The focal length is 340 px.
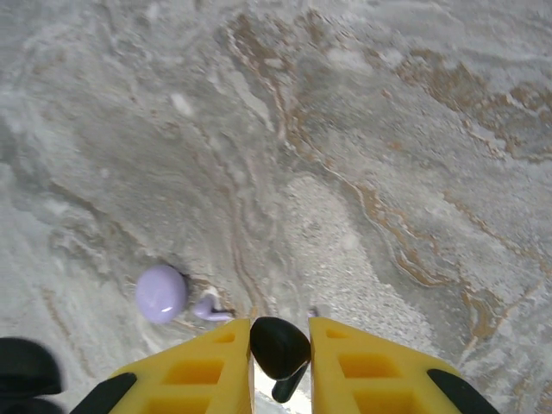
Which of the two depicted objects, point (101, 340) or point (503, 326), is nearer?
point (503, 326)

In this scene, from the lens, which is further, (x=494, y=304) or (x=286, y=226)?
(x=286, y=226)

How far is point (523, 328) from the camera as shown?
0.647 ft

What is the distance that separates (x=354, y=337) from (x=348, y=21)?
252 mm

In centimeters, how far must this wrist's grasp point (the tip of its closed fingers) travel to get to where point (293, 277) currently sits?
16.5

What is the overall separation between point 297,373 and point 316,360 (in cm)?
3.0

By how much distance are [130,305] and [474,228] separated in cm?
29.8

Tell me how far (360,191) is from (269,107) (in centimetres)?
10.3

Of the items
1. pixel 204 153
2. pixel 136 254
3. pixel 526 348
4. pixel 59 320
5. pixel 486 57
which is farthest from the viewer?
pixel 59 320

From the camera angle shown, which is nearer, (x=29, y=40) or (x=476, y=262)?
(x=476, y=262)

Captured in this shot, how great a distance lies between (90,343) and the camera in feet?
1.111

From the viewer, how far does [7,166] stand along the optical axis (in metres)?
0.422

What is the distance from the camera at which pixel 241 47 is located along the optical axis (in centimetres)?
29.4

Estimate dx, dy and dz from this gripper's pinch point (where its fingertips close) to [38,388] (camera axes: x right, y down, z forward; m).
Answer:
(-0.091, 0.033, 0.033)

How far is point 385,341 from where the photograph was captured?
7.4 cm

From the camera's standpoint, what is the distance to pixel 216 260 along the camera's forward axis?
28.6 centimetres

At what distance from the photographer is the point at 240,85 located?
0.956ft

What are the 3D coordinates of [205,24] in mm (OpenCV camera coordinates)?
(-67, -171, 312)

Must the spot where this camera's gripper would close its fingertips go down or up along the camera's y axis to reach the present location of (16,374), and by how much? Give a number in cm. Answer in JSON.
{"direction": "down", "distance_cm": 2.7}

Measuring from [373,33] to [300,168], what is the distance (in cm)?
11.3

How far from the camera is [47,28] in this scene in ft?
1.351

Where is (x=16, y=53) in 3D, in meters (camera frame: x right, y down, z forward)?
(-0.338, -0.199, 0.433)

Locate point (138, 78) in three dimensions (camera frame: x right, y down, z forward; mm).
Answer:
(-142, -131, 341)

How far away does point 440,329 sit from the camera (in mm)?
215

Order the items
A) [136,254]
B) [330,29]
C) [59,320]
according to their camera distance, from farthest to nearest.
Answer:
[59,320]
[136,254]
[330,29]

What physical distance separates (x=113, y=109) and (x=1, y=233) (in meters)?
0.227

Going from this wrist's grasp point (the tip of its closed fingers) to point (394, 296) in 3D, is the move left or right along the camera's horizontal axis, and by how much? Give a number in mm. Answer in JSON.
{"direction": "right", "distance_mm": 78}
